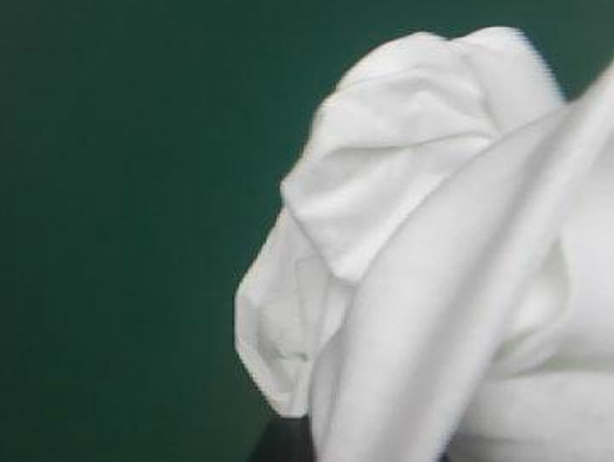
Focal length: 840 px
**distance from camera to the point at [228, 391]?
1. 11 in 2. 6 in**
1.

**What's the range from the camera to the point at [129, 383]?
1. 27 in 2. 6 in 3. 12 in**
3.

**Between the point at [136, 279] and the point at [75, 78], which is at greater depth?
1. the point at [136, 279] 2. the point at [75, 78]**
2.

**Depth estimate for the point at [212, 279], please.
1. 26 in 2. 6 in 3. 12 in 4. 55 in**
3.

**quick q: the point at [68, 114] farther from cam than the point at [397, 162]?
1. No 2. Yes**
2.

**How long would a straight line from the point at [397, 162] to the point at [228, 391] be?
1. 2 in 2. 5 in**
2.

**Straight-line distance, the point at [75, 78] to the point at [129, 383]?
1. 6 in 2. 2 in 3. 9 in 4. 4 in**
1.

